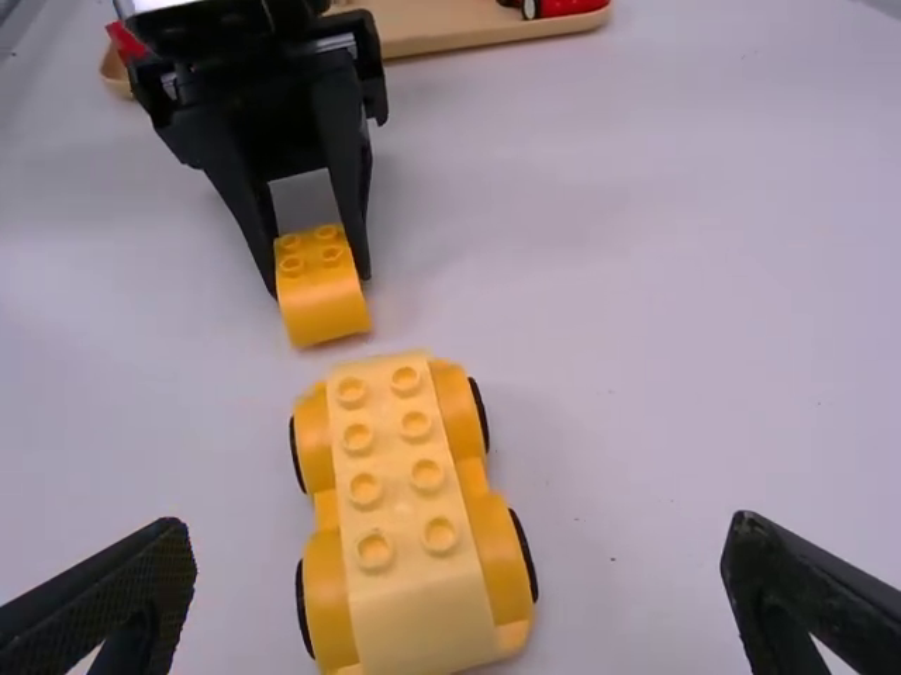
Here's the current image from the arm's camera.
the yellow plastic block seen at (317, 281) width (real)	3.1 cm
